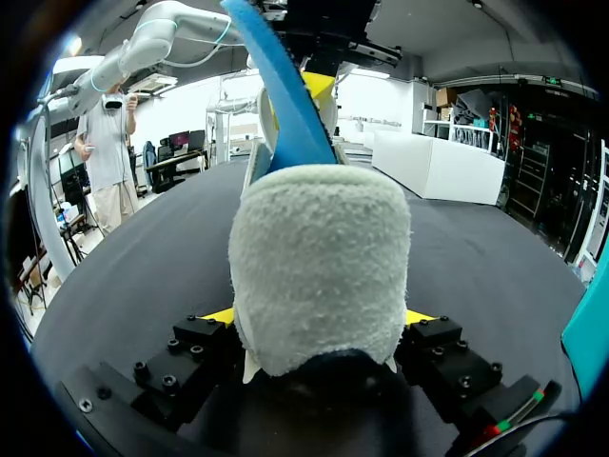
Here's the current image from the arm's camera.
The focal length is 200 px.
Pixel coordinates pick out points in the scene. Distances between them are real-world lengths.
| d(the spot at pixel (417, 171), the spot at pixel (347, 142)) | 77.4 inches |
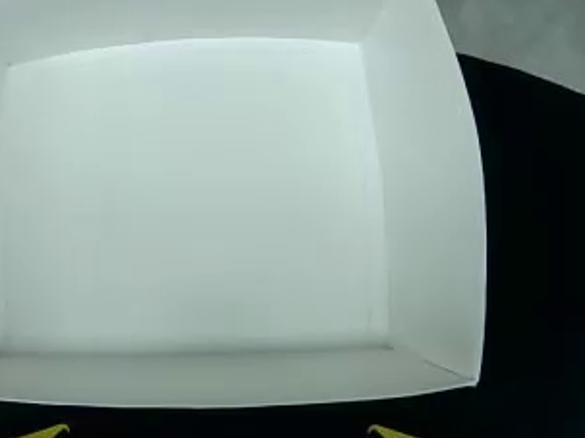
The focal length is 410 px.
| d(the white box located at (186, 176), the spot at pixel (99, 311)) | 5.5 inches |
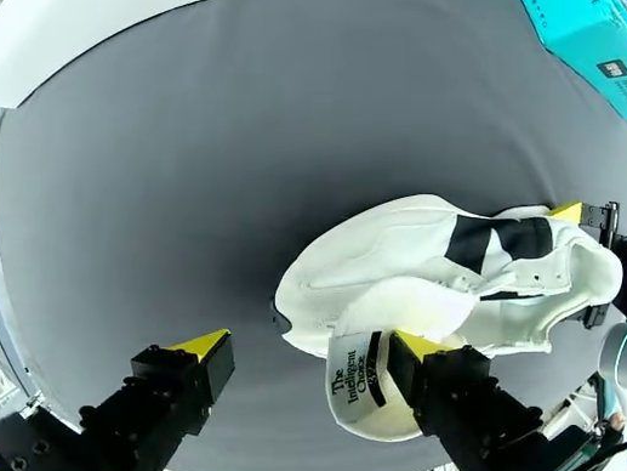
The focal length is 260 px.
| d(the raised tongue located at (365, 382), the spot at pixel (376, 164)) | 5.8 inches |
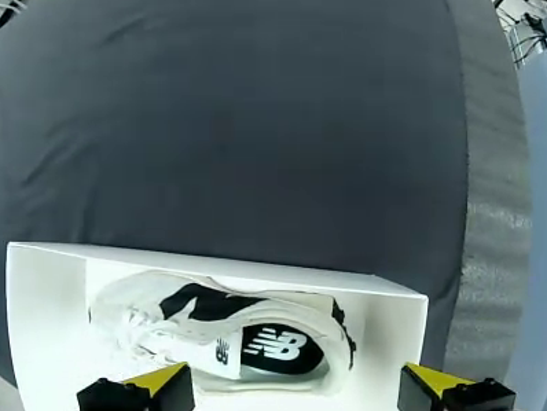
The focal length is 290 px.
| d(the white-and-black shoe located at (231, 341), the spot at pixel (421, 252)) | 9.1 inches |
